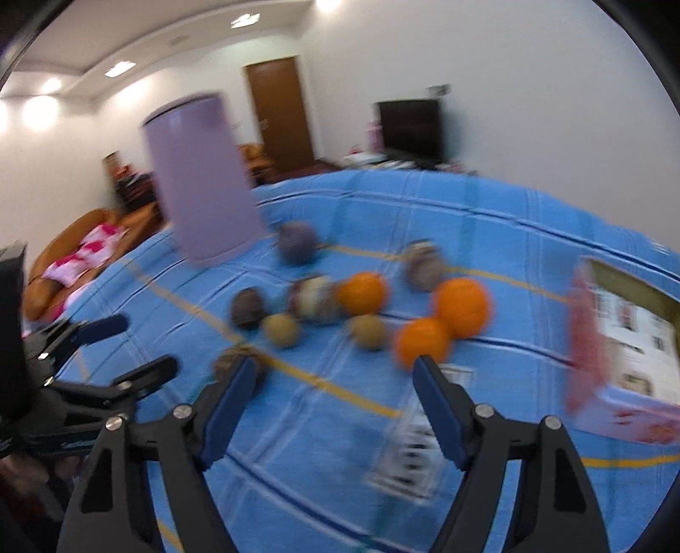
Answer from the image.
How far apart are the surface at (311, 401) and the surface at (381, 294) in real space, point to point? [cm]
Somewhere around 9.5 cm.

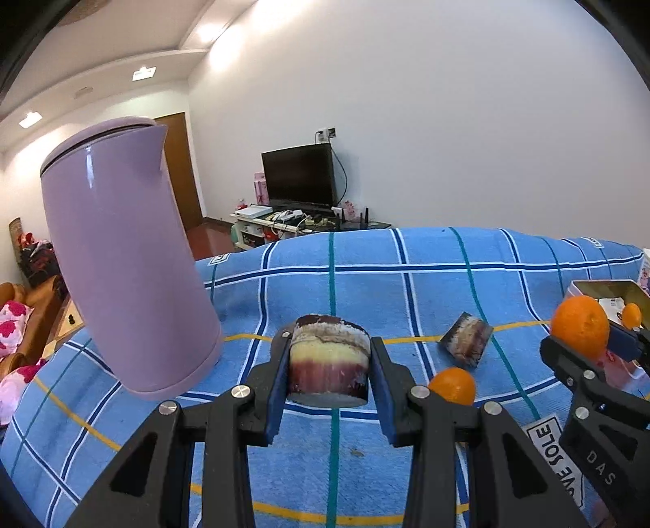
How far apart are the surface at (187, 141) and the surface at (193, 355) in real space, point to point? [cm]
Somewhere around 451.0 cm.

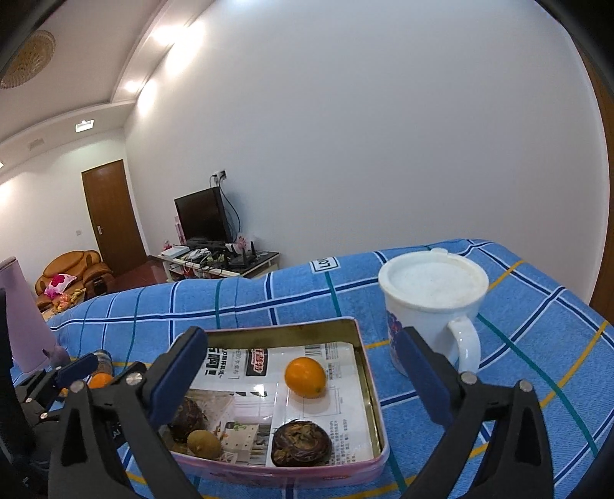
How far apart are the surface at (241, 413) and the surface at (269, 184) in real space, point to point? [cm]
Somewhere around 145.7 cm.

